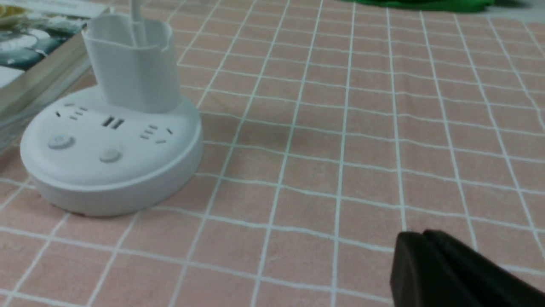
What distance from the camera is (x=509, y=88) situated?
44.0cm

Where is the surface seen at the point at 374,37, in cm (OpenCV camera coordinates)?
(12.5, -16.4, 51.7)

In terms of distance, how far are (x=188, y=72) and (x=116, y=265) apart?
0.25 meters

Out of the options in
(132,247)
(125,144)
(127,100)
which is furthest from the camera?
(127,100)

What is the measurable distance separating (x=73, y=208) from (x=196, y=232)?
8.8 centimetres

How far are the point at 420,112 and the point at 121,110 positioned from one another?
0.943 feet

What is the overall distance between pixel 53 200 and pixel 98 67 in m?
0.11

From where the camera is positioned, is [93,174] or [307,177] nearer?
[93,174]

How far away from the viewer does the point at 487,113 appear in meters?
0.40

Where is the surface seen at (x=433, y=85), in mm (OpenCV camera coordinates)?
(173, -84, 437)

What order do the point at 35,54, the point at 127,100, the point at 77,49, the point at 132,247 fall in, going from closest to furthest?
the point at 132,247, the point at 127,100, the point at 35,54, the point at 77,49

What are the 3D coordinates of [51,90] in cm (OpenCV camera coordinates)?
(-22.3, -6.8, 37.7)

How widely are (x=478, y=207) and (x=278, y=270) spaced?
0.17m

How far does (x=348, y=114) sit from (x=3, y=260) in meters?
0.31

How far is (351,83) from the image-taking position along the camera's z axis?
434 mm

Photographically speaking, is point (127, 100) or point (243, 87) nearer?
point (127, 100)

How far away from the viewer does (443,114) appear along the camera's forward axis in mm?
398

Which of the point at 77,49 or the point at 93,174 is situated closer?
the point at 93,174

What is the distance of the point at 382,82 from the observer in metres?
0.44

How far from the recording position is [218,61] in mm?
453

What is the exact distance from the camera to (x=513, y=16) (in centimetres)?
59.1

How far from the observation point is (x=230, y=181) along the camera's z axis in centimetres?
31.4

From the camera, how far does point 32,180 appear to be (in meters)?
0.28
